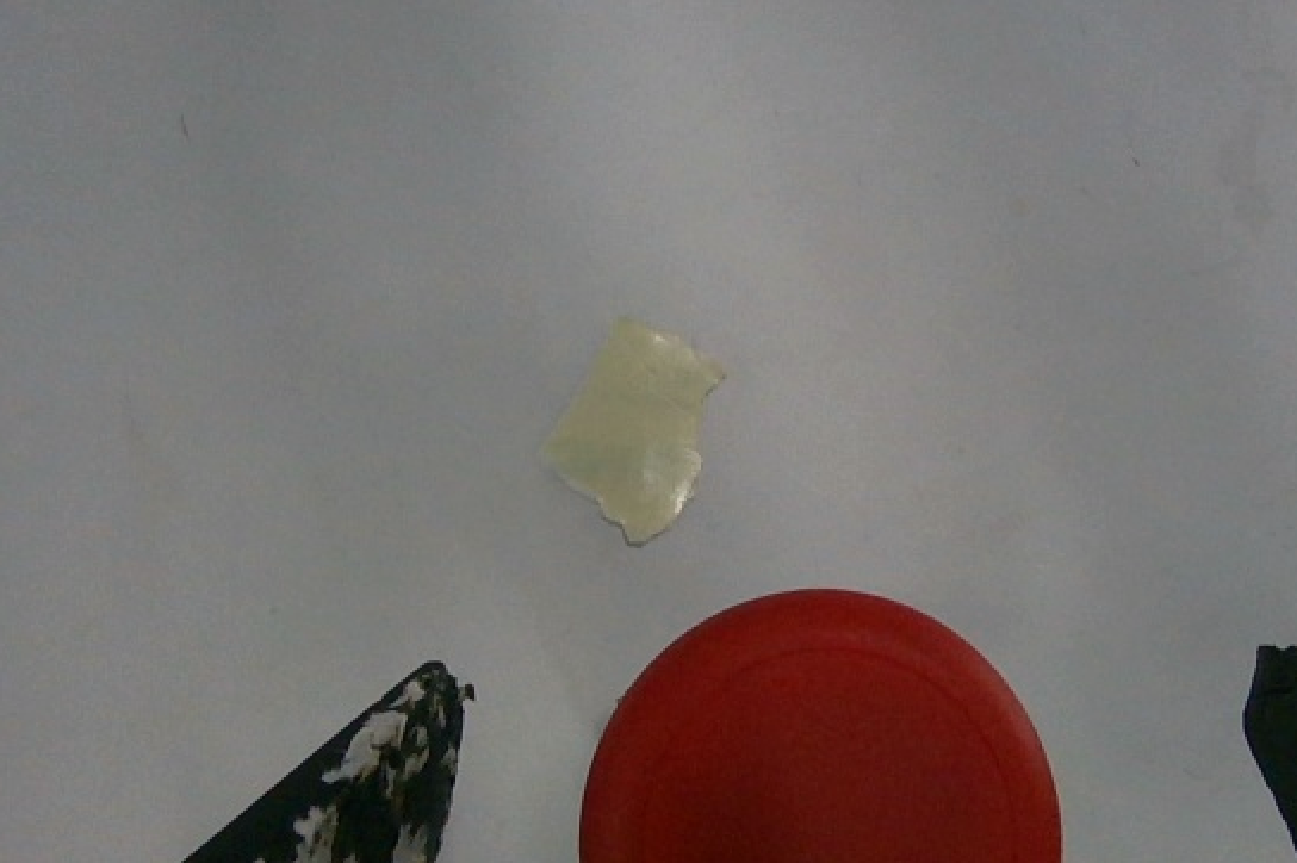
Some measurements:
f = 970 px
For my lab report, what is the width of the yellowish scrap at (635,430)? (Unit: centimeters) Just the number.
2
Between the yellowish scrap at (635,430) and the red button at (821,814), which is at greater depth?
yellowish scrap
